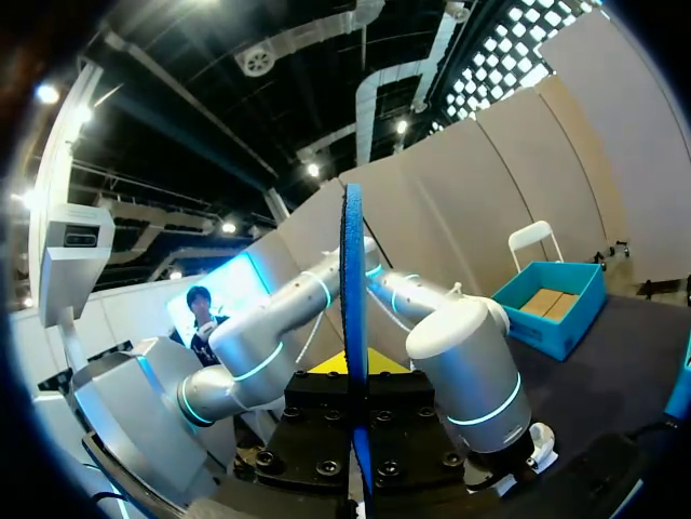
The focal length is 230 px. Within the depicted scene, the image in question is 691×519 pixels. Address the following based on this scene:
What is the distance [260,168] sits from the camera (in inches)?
193.20

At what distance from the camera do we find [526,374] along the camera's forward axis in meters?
0.472

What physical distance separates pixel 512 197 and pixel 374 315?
1.631 metres

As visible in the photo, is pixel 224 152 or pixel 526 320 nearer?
pixel 526 320

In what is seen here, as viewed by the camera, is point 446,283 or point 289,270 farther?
point 289,270

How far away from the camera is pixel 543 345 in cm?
47.7

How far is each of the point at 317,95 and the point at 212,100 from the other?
2193mm

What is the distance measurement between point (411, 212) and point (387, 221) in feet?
0.819

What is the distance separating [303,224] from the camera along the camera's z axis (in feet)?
6.227

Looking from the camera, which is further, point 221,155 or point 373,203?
point 221,155

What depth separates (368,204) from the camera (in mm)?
1719

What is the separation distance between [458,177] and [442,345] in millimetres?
1969

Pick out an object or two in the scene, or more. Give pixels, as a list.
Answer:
- insole (353, 314)

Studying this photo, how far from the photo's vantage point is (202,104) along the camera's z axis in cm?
219.5

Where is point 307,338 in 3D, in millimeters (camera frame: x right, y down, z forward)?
(-516, 700, 2064)

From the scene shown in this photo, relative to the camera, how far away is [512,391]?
16.4 cm

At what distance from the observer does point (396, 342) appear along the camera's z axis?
1.798m

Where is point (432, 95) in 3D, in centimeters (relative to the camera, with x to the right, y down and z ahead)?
(191.5, -455.8, 462.5)
